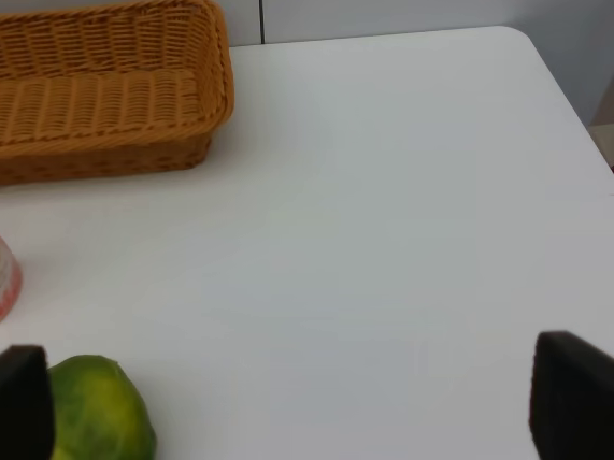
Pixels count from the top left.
Q: Does the green fruit at 99,413 show up to the right of the hand in the frame? Write 1 for yes and 0 for no.
A: 0
Q: Hey, if I nudge the gripper 400 millimetres forward, are the fingertips going to end up short of the green fruit at 99,413? Write 1 for yes and 0 for no.
A: 0
